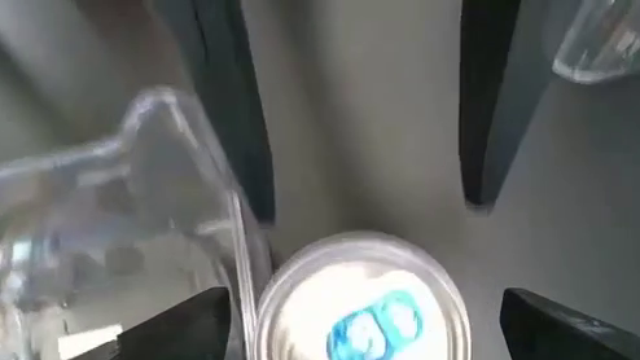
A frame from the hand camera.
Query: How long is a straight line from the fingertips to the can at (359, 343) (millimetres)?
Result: 11 mm, roughly.
